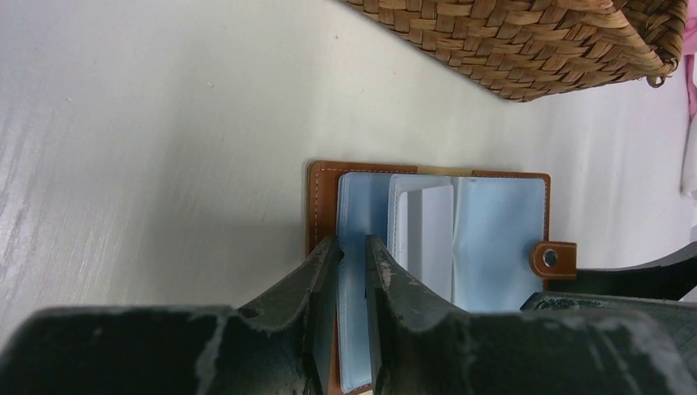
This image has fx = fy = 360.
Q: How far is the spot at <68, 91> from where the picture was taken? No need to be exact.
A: About 10 centimeters.
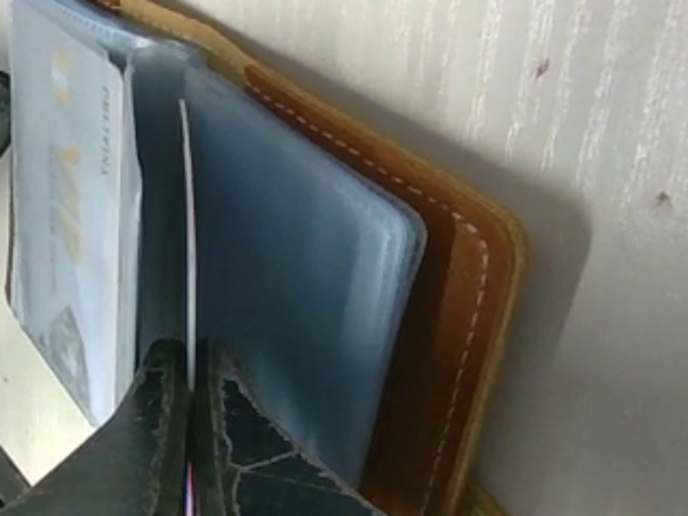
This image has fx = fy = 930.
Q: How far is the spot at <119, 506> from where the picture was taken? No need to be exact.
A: About 8 centimeters.
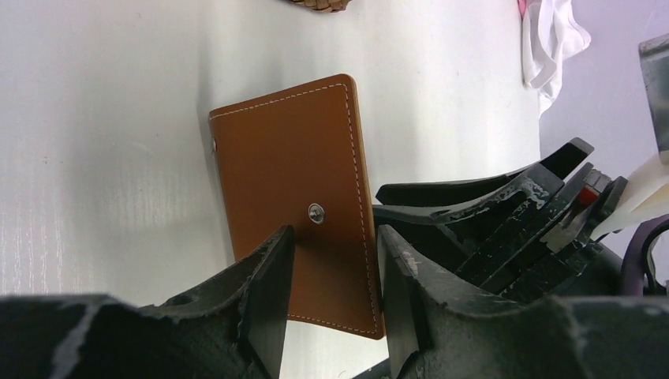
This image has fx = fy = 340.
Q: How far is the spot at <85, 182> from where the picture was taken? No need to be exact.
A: About 13 centimeters.
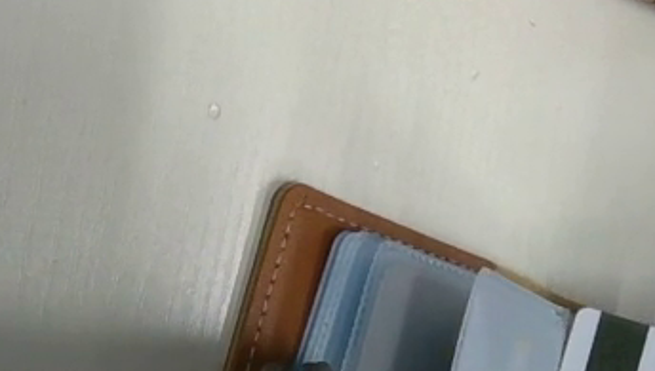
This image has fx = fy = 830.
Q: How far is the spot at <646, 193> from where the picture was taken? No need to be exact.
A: About 23 centimeters.
